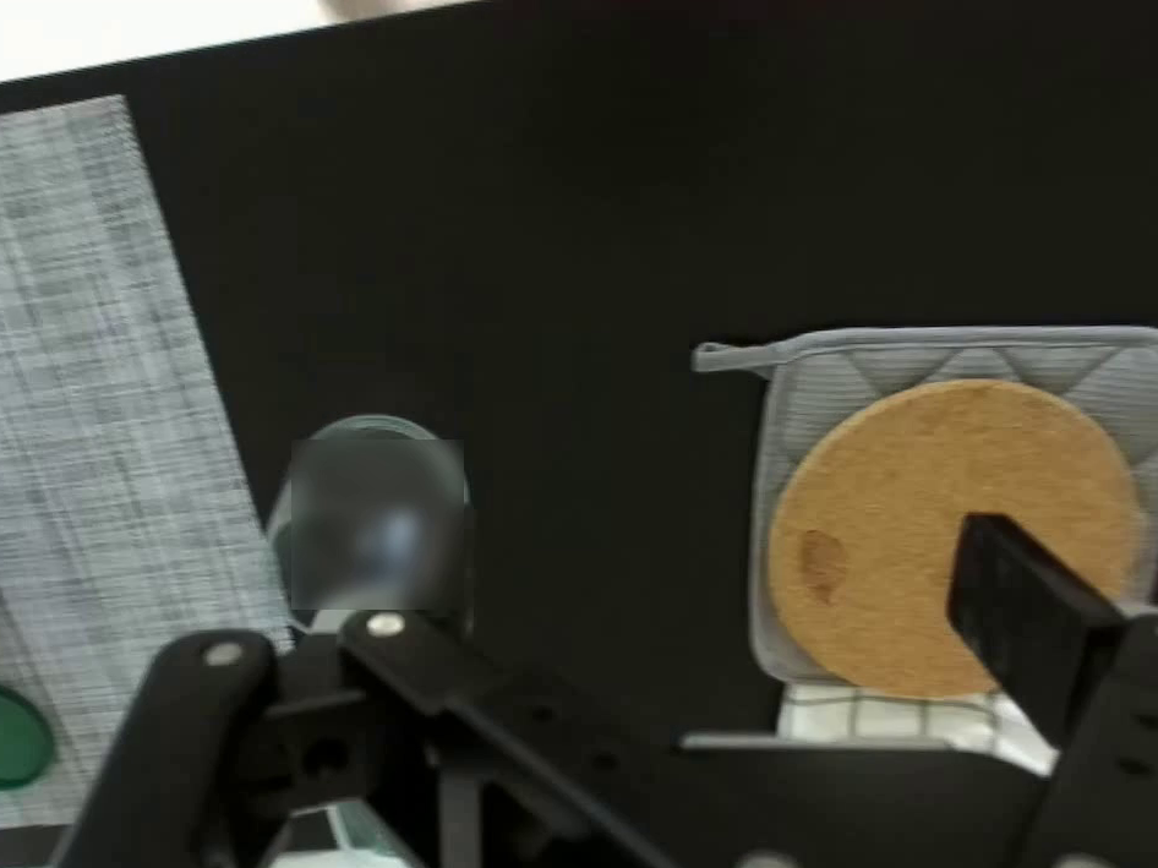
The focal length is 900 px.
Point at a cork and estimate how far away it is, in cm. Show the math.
Pixel: (965, 445)
Opposite edges: (797, 641), (1097, 424)
Size in the image = sqrt((1097 - 797)**2 + (641 - 424)**2) = 370 px
True size ~ 18.2 cm
Distance from the camera = focal length * true size / size in the image = 900 * 18.2 / 370 = 44.3 cm
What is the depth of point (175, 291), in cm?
45.4
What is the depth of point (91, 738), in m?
0.586
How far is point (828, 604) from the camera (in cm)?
47.7
